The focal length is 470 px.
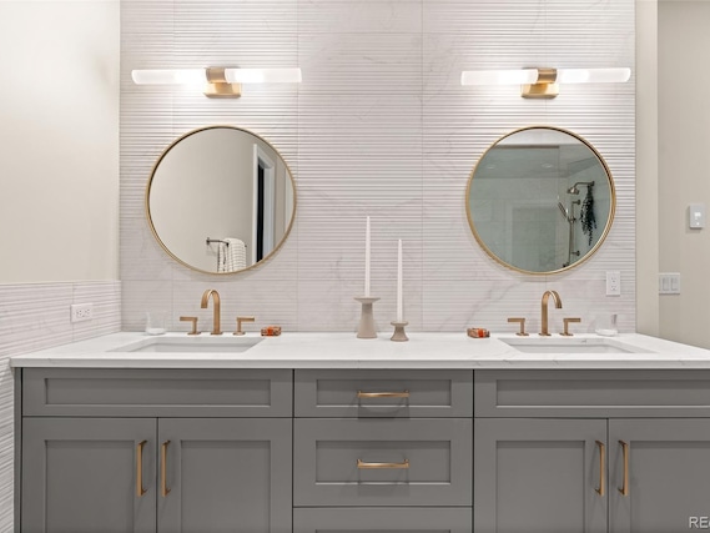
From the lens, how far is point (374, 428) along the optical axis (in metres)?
1.48

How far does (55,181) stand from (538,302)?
1977 mm

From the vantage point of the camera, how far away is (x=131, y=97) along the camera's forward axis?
215 centimetres

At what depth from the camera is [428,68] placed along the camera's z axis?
2.11 metres

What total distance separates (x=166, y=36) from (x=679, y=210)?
2560mm

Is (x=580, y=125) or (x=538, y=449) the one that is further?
(x=580, y=125)

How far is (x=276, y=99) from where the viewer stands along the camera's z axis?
2.13 m

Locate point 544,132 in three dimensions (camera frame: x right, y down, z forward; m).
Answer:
(0.85, -0.60, 2.07)

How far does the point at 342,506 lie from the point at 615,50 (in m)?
2.20

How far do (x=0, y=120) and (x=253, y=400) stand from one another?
1.16 meters

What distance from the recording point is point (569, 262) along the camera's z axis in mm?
2053

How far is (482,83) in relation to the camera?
1983mm

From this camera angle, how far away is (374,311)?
2.10m

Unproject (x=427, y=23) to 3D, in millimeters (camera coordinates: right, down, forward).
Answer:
(329, -1102, 2111)

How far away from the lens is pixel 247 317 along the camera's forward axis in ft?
6.75

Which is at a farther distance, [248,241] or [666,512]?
[248,241]

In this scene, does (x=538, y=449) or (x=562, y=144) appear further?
(x=562, y=144)

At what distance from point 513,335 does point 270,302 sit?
1.08m

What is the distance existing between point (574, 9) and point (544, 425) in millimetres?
1822

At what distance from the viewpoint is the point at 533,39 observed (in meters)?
2.10

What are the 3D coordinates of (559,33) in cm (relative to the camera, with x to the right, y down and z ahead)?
(93, -106, 209)
